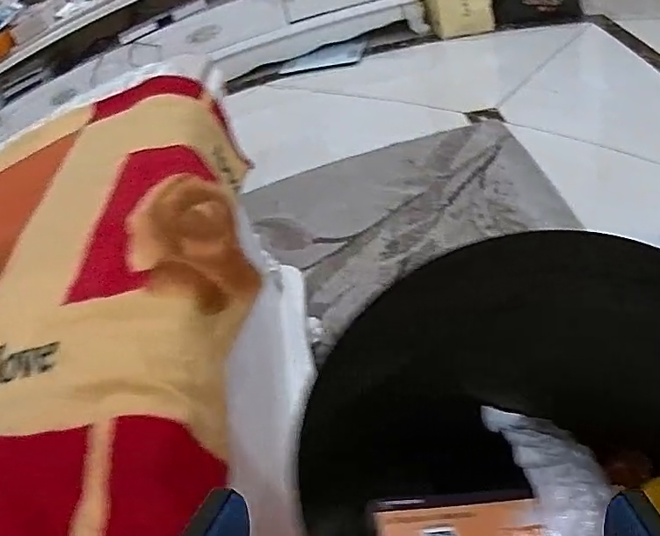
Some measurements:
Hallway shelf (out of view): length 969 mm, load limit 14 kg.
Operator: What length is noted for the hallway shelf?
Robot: The hallway shelf is noted as 969 mm long.
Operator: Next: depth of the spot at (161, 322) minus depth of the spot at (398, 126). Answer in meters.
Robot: -1.035 meters
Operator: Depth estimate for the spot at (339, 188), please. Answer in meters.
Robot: 1.142 meters
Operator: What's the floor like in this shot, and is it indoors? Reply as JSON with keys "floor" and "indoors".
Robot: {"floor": "glossy white tiles with dark accents", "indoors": true}
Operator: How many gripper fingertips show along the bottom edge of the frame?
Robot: Two gripper fingertips are showing.
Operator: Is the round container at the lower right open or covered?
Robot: It's open at the top.
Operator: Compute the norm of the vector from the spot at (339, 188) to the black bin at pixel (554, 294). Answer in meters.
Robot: 0.922 meters
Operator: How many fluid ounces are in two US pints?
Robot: Two US pints is 32 US fluid ounces.
